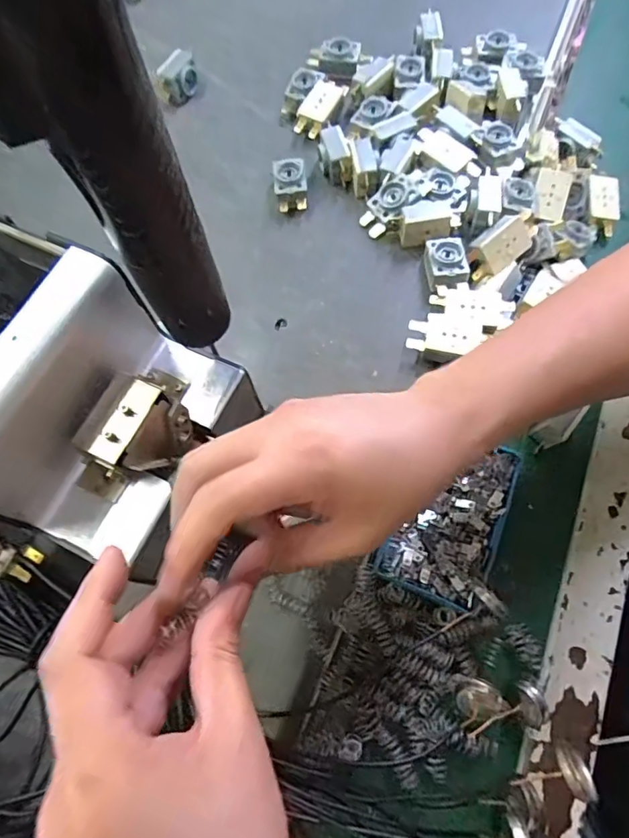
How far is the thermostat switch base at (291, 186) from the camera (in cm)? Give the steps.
Edge pixels: (285, 158), (289, 213)
True span ≈ 4.6 cm
Span in the image = √((289 - 285)² + (213 - 158)²) = 55 px
Focal length ≈ 500 px
Distance = focal length × true span / span in the image = 500 × 4.6 / 55 = 41.8 cm
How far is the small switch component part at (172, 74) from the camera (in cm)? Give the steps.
Edge pixels: (176, 49), (176, 107)
True span ≈ 5.5 cm
Span in the image = 107 - 49 = 58 px
Distance = focal length × true span / span in the image = 500 × 5.5 / 58 = 47.4 cm
